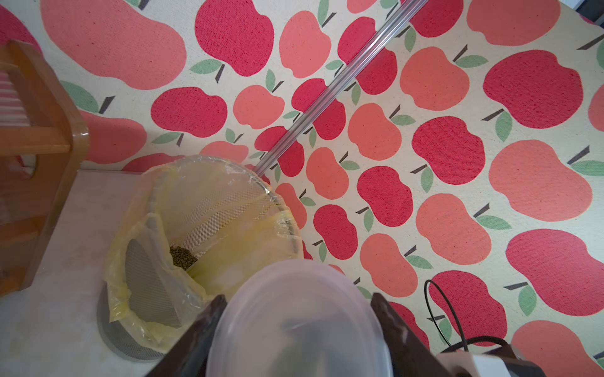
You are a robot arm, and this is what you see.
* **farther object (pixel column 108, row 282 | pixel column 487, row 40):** pixel column 487, row 40
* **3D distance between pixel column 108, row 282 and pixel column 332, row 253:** 63.3 cm
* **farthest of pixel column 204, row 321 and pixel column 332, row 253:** pixel column 332, row 253
